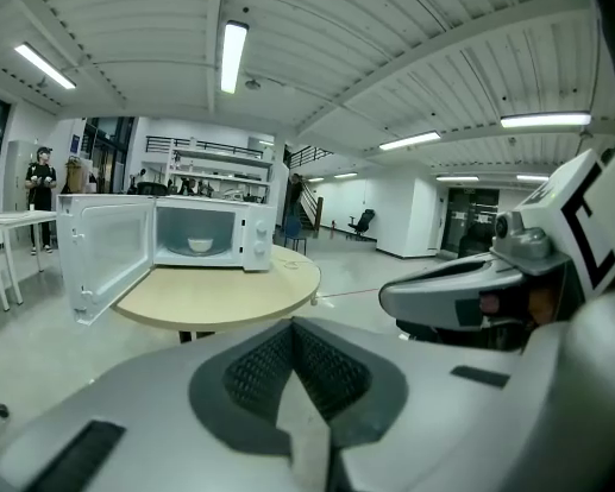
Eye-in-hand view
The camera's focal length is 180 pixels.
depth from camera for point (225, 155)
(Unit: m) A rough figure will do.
2.7
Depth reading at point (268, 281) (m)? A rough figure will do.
0.6
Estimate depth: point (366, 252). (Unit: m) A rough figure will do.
5.1
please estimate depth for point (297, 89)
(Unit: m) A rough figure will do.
2.0
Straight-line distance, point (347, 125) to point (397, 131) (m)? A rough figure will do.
1.0
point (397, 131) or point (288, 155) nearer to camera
point (397, 131)
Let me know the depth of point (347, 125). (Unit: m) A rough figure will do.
3.2
